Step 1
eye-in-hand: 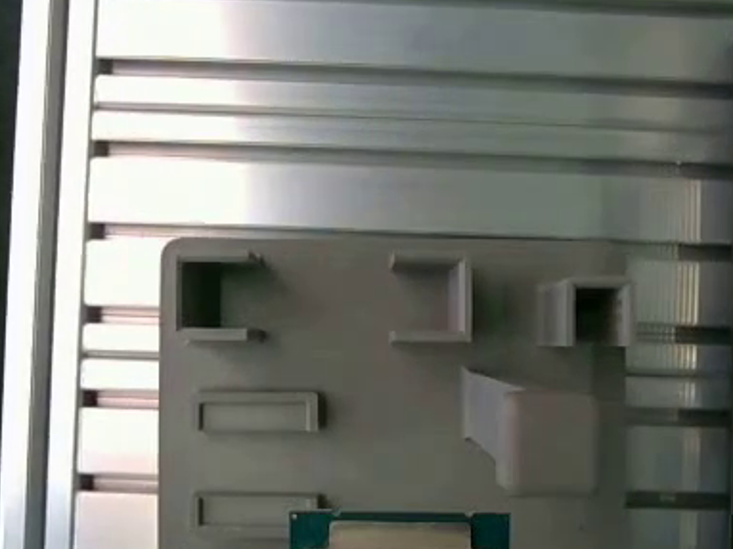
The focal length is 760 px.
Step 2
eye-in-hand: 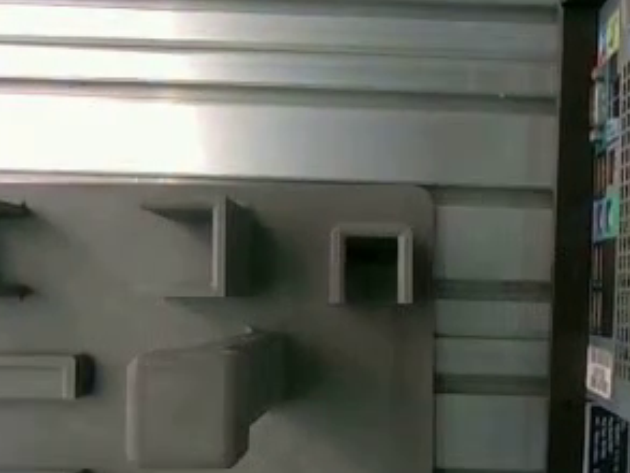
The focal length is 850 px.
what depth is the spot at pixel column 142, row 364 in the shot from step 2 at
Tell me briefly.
That's 22.0 centimeters.
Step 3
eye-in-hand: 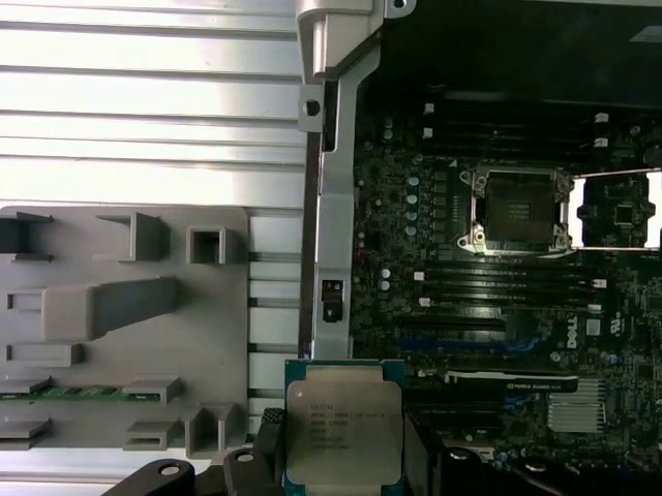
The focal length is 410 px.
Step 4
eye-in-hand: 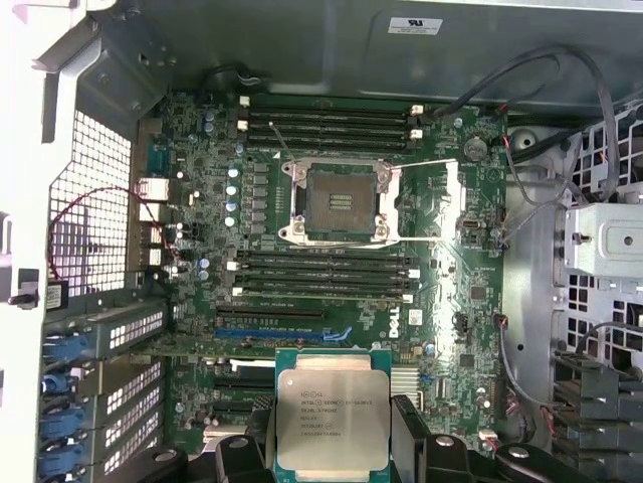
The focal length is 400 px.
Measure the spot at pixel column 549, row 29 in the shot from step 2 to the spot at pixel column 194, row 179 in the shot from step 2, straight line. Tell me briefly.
16.4 centimeters
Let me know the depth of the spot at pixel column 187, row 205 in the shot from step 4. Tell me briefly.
It's roughly 33.8 centimeters from the lens.
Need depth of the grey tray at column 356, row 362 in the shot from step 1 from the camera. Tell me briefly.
Somewhere near 35.2 centimeters.
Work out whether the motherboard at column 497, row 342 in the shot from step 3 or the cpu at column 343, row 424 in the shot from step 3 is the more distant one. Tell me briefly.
I'd go with the motherboard.
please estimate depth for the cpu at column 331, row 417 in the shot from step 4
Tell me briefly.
Depth: 14.4 centimeters.
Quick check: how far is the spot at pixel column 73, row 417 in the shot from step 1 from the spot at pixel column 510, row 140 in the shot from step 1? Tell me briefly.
24.6 centimeters or so.
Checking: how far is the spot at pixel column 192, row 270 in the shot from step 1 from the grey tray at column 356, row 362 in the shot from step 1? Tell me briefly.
It's about 8.6 centimeters.
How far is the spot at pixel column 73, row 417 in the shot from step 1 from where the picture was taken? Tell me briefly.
35.7 centimeters, roughly.
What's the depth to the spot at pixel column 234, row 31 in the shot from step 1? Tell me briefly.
36.9 centimeters.
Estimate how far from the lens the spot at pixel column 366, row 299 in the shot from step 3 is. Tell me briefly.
I'd say 34.1 centimeters.
